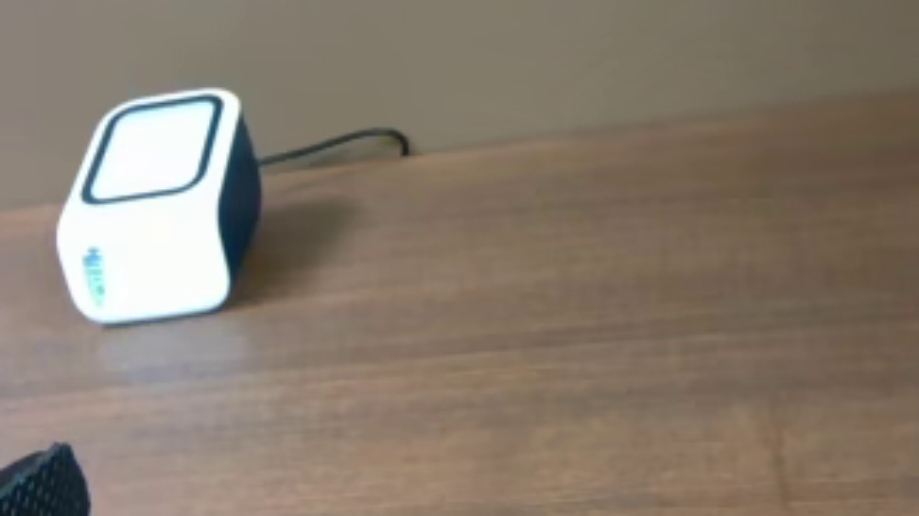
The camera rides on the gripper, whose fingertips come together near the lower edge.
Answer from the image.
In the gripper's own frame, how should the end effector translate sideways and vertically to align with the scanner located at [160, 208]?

Shift 0.196 metres left and 0.152 metres down.

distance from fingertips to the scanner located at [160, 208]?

That's about 0.434 metres.

